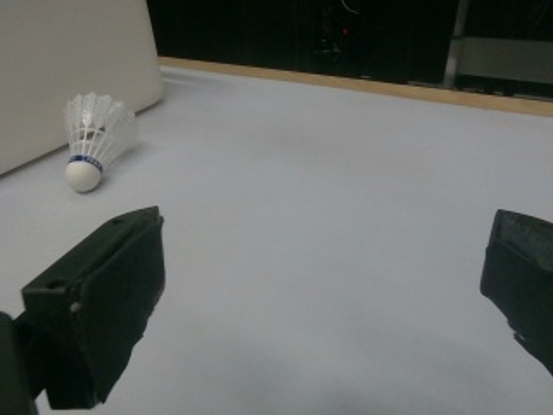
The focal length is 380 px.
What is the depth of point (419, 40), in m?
1.689
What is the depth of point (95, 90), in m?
0.368
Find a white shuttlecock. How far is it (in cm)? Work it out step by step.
Position in the image: (101, 120)
Edge pixels: (101, 97), (101, 177)
Size in the image = 177 - 97 = 80 px
Actual size ~ 6.8 cm
Depth = focal length * actual size / size in the image = 380 * 6.8 / 80 = 32.3 cm
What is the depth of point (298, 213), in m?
0.266
